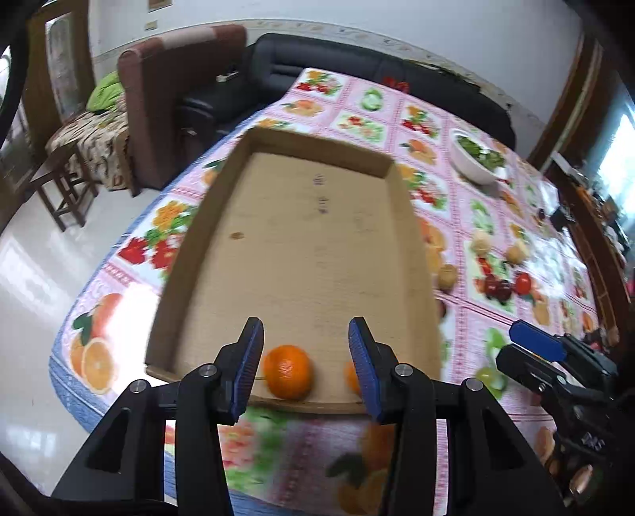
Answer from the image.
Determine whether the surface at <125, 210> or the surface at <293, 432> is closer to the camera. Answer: surface at <293, 432>
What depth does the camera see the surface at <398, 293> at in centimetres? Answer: 22.1
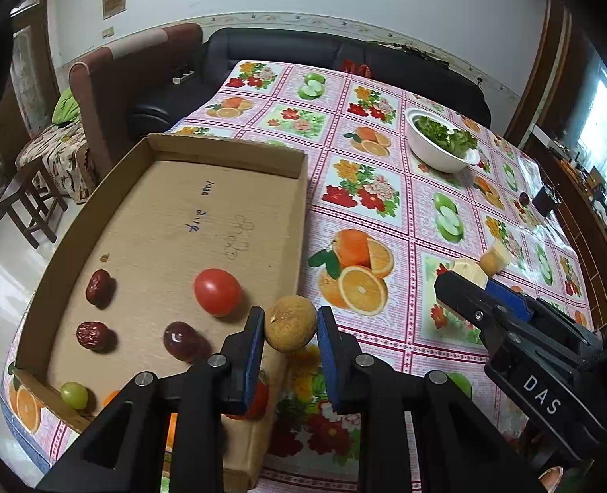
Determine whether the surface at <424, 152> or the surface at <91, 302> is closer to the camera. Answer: surface at <91, 302>
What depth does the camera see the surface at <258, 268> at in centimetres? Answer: 20.1
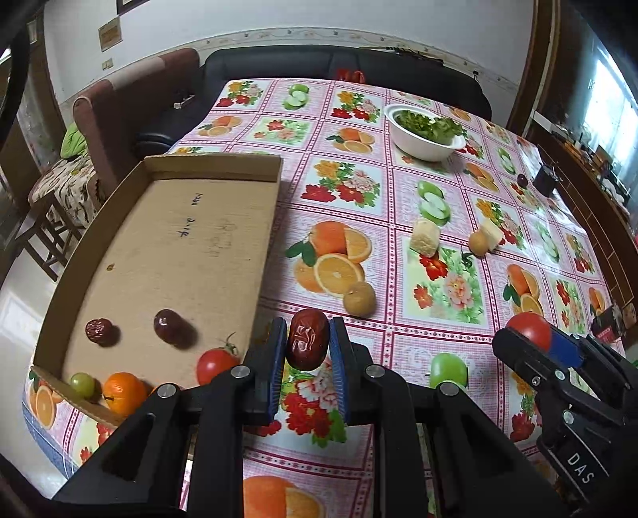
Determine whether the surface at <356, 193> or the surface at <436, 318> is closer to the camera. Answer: surface at <436, 318>
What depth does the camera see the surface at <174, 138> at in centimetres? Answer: 97.8
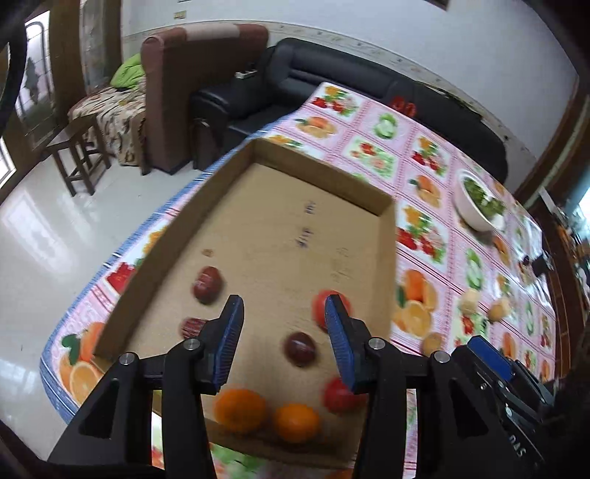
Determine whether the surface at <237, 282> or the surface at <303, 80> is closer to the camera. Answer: surface at <237, 282>
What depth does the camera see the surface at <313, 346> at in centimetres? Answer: 16.1
